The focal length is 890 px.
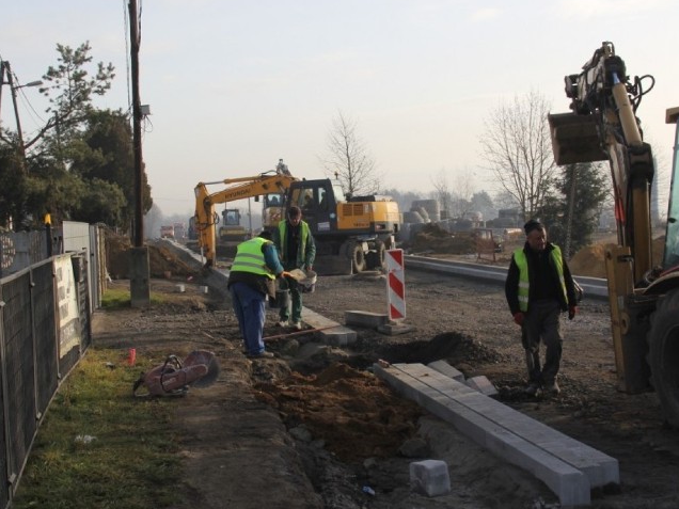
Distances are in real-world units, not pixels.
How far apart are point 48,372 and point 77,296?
10.4ft

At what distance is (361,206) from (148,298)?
1041 centimetres

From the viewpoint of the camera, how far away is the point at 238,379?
9775 mm

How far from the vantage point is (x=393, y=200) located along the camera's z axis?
31121 mm

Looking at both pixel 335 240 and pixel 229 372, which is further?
pixel 335 240

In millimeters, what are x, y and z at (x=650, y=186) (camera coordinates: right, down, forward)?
(2917, -640, 8333)

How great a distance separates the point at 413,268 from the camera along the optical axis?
2955cm

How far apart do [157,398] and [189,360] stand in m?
0.84

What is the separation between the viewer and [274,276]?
454 inches

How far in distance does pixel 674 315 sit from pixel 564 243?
25937 mm

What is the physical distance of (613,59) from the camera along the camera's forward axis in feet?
28.7

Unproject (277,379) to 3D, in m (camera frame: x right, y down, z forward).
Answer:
(-0.75, 1.50, 10.75)

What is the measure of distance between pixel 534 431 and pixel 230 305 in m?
14.2

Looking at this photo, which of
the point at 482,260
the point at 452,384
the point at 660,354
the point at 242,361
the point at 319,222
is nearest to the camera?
the point at 660,354

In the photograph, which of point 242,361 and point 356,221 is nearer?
point 242,361

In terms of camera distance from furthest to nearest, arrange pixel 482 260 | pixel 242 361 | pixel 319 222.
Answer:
1. pixel 482 260
2. pixel 319 222
3. pixel 242 361

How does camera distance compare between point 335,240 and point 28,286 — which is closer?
point 28,286

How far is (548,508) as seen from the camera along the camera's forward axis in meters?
5.55

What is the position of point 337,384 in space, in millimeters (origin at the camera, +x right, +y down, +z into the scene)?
(-16, 1380, 9480)

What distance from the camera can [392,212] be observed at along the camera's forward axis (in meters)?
30.2

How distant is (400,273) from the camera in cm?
1384

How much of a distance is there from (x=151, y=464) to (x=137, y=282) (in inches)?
513

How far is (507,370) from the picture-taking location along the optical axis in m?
10.2
